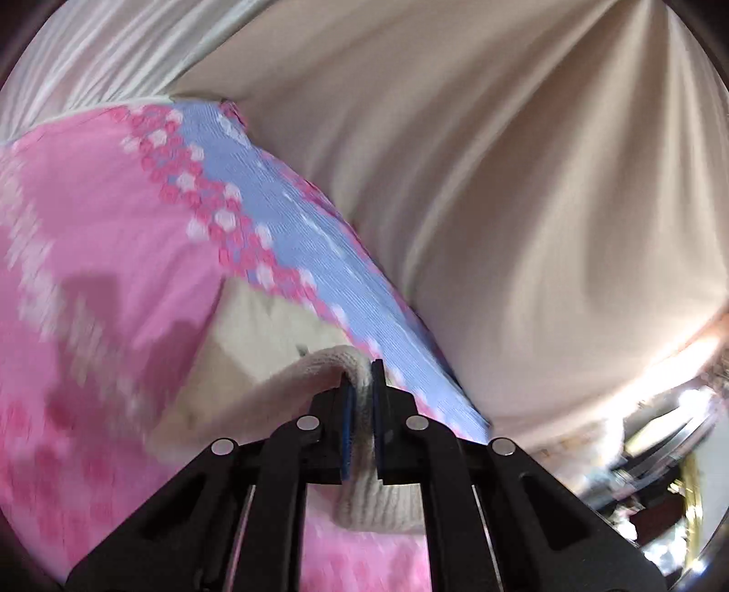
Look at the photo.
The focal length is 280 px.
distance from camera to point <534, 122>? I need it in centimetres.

about 34.3 cm

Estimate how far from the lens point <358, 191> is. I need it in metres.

about 0.600 m

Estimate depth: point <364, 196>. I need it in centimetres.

about 60.6 cm

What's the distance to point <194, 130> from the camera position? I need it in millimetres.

about 347 mm

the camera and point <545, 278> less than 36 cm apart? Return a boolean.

false

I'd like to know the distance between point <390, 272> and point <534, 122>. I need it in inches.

about 19.4 in

